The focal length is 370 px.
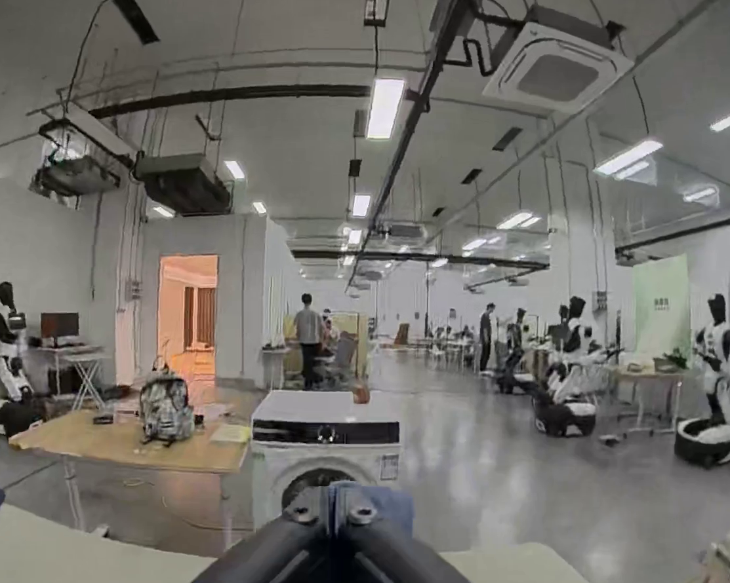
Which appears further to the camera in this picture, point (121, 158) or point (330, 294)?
point (330, 294)

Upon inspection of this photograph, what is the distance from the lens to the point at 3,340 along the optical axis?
8.034 feet

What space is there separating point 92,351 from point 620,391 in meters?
8.306

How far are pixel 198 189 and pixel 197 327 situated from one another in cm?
245.2

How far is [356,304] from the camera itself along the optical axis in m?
7.802

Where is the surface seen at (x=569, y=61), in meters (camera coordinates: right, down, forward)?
(1.638, -1.842, 2.335)

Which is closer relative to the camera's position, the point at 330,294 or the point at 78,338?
the point at 78,338

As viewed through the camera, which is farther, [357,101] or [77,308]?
[357,101]

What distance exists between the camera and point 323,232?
8.400m

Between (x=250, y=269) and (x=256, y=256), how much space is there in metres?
0.254

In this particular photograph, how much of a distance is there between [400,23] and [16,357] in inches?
243.39

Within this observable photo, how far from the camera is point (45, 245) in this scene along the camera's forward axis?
4.236 m

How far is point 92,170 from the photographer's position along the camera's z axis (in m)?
4.383

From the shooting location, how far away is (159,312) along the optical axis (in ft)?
19.430

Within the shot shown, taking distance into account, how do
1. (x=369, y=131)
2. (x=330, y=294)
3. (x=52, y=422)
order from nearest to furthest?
(x=52, y=422), (x=369, y=131), (x=330, y=294)

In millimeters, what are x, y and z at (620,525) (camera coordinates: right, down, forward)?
(1671, 1404, 1685)

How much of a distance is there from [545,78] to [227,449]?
344.6 centimetres

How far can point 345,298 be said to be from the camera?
25.747ft

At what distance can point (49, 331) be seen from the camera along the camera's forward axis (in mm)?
3962

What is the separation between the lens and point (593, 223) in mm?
5932

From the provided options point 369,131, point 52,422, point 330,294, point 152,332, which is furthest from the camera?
point 330,294

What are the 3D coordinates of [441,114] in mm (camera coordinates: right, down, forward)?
(1514, -3436, 6710)

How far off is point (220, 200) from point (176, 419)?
536.0 centimetres
